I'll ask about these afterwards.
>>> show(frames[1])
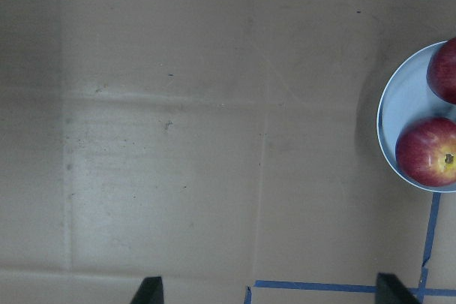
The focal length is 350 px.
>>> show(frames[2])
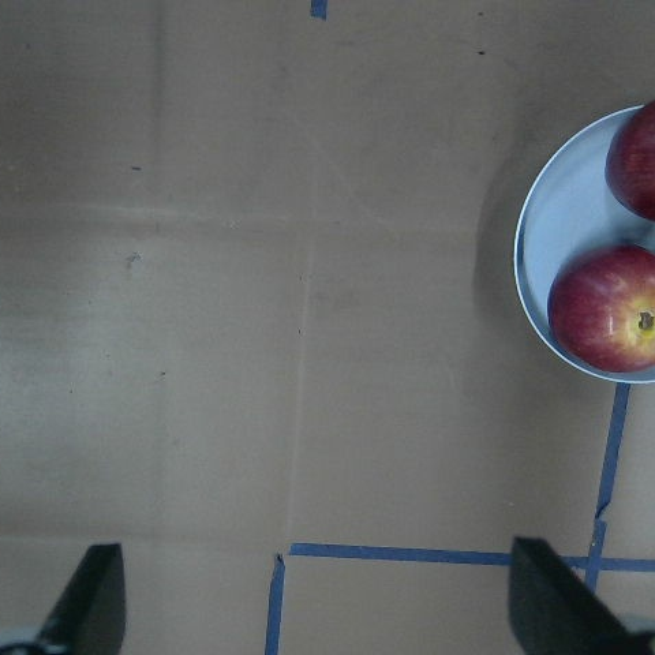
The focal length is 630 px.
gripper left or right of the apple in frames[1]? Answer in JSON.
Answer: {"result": "left"}
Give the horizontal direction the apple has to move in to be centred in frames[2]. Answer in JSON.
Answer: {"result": "left"}
